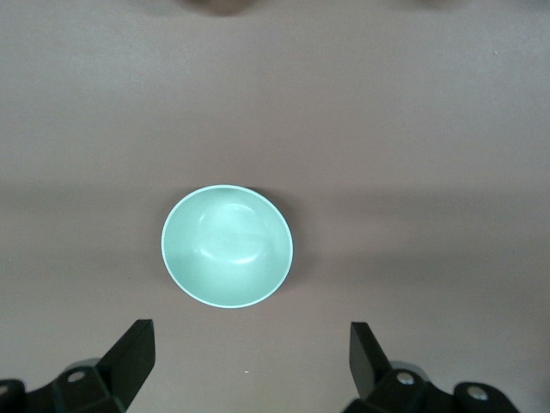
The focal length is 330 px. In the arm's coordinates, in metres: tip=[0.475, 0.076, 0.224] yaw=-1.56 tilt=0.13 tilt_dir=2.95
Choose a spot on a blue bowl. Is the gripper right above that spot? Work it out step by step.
Blue bowl: at (226, 243)
Where the gripper would land: (270, 217)
Offset right in the picture: about -0.052 m
Offset up in the picture: about -0.035 m
Picture right, in the arm's axes = (cos(yaw), sin(yaw)) = (cos(-1.56), sin(-1.56)) = (0.011, -1.000)
Picture up, in the arm's axes = (-sin(yaw), cos(yaw)) = (1.000, 0.011)
Move = offset right * picture right + offset up * picture up = -0.052 * (0.011, -1.000) + (-0.035) * (1.000, 0.011) = (-0.036, 0.052) m
Goal = tip + move = (0.475, 0.076) + (-0.036, 0.052) = (0.439, 0.128) m
Length of the move = sqrt((-0.036)^2 + 0.052^2) = 0.063 m
Lined up (within 0.02 m)? 0.063 >= 0.02, so no
